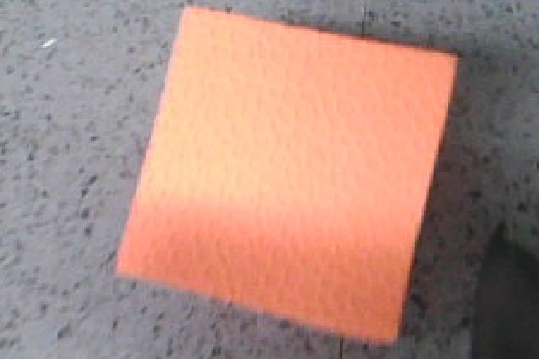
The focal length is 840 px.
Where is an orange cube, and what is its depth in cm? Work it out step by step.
Pixel: (280, 198)
Edge pixels: (255, 307), (316, 30)
Span in the image = sqrt((316 - 255)^2 + (307 - 30)^2) = 284 px
Physical span ≈ 5.8 cm
Depth = focal length * physical span / span in the image = 840 * 5.8 / 284 = 17.2 cm
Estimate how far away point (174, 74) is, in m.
0.181
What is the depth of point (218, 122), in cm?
17.6
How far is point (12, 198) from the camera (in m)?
0.241
